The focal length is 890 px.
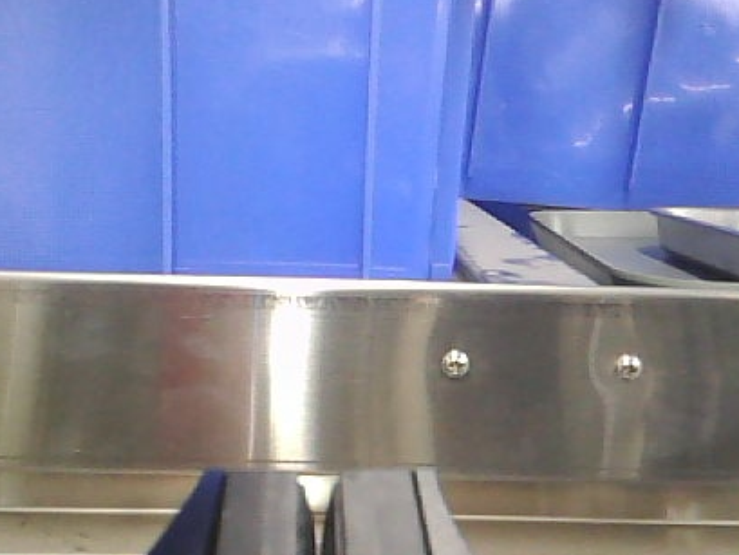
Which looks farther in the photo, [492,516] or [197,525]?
[492,516]

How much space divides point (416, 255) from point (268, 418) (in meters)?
0.08

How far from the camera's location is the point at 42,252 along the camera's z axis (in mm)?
307

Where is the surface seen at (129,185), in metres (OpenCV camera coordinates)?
(-0.084, -0.032, 0.309)

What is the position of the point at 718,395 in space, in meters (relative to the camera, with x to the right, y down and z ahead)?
(0.116, 0.039, 0.311)

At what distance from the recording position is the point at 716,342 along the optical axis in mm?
307

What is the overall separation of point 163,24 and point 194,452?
144 millimetres

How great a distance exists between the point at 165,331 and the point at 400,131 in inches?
4.25

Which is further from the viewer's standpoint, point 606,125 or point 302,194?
point 606,125

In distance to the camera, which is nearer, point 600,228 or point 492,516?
point 492,516

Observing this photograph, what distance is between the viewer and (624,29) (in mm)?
581

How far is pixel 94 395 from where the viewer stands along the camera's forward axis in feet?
0.96

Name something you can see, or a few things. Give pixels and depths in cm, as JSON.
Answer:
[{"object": "silver trays", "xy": [723, 246], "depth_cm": 37.6}, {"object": "long brushed-steel shelf rail", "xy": [109, 371], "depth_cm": 29.2}]

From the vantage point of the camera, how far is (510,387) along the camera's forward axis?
304 mm

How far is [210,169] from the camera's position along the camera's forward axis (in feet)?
1.02

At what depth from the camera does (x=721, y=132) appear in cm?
60.0

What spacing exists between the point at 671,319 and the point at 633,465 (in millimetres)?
52

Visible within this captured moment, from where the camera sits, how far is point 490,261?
13.71 inches
